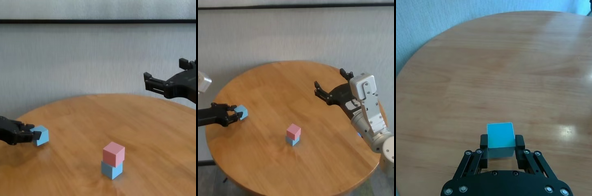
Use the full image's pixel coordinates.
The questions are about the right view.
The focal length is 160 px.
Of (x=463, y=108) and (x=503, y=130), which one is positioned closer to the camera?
(x=503, y=130)

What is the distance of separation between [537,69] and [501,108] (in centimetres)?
12.1

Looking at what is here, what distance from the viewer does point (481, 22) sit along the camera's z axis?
1.491 ft

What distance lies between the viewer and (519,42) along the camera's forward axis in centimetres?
38.1

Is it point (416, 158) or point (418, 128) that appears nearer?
point (416, 158)

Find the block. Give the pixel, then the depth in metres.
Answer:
(500, 138), 0.176 metres

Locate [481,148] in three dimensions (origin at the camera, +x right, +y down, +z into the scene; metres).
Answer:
(-0.013, 0.051, 0.161)

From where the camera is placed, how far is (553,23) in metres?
0.442

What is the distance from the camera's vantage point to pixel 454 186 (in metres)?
0.098

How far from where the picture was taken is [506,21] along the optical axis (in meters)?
0.454

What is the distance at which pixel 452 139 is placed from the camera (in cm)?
22.0

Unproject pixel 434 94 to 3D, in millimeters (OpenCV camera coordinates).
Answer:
(-104, -6, 276)

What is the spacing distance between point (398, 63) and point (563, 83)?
35.7cm

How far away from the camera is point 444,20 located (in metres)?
0.416

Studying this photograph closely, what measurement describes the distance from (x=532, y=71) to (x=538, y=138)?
141 millimetres

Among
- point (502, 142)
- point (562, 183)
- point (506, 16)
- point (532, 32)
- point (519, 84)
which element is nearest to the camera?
point (562, 183)

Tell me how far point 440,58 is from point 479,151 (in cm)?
26.2

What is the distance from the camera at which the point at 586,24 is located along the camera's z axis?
0.435m
